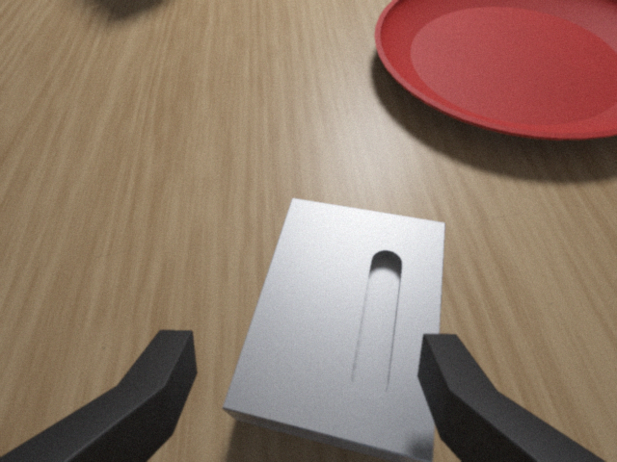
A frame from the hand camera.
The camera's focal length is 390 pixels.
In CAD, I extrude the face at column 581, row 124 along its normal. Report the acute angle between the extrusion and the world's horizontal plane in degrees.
69
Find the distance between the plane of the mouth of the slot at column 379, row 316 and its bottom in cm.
0.6
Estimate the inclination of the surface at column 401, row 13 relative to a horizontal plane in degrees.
33
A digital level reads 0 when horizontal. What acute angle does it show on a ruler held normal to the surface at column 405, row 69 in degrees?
65
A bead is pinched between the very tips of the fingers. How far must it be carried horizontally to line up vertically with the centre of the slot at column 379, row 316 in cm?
3.2
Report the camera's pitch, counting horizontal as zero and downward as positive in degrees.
56
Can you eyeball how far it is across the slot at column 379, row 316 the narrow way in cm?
1.3
